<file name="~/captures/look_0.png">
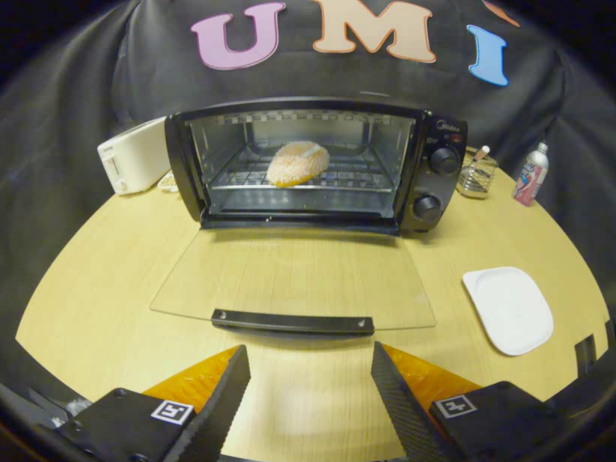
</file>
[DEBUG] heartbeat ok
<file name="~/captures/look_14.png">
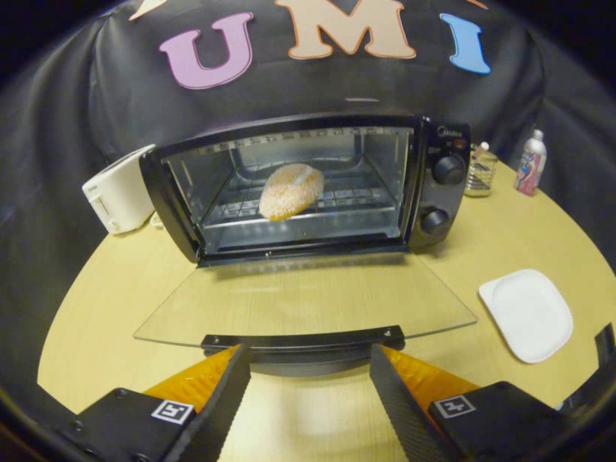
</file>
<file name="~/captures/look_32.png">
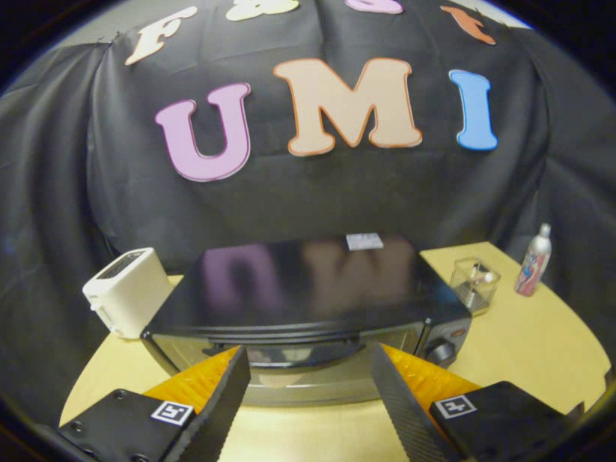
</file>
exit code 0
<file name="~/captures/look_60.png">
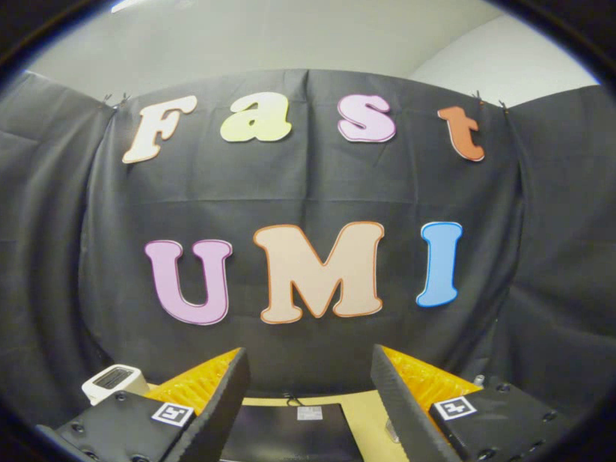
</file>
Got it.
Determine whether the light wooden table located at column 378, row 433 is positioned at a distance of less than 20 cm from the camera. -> nope
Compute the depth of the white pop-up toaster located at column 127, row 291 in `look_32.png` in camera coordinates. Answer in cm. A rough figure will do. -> 38 cm
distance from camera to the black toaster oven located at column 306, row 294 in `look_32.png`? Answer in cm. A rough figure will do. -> 23 cm
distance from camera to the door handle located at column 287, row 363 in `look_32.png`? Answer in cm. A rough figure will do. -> 17 cm
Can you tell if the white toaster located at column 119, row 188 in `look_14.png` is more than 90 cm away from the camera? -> nope
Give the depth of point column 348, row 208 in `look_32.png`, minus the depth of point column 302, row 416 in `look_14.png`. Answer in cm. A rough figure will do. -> 50 cm
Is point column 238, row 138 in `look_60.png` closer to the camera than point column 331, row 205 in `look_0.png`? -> nope
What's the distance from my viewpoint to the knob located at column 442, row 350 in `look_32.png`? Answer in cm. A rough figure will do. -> 17 cm
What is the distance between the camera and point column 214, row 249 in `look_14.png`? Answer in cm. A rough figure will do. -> 29 cm
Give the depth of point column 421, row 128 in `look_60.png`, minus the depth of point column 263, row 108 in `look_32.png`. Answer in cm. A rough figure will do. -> 19 cm
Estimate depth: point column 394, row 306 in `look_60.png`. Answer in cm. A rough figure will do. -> 66 cm
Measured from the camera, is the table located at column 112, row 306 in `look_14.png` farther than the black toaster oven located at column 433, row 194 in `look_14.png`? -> yep
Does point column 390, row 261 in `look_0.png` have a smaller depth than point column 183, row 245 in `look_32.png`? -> yep
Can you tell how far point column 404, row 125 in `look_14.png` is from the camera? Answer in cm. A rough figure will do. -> 19 cm
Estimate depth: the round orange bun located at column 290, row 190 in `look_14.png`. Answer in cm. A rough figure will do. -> 25 cm
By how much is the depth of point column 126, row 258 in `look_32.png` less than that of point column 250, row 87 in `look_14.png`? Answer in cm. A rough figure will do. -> 9 cm
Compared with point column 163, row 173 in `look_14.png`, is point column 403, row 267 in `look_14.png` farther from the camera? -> yep
